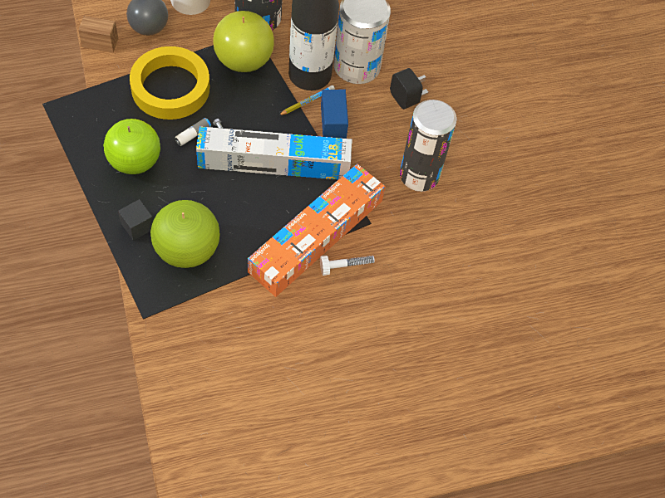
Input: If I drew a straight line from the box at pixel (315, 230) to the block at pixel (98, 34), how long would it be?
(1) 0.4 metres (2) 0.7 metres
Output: 1
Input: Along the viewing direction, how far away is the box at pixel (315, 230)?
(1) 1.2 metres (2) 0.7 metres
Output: 1
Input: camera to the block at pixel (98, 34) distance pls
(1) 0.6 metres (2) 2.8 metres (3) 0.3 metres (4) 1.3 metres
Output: 4
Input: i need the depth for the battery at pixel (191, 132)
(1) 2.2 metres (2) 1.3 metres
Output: 2
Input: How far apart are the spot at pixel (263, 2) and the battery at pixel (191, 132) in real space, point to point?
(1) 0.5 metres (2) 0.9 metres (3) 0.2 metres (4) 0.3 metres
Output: 3
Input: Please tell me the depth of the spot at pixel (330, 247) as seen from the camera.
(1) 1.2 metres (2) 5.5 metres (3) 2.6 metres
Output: 1
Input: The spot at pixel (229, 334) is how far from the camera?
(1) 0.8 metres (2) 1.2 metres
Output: 2
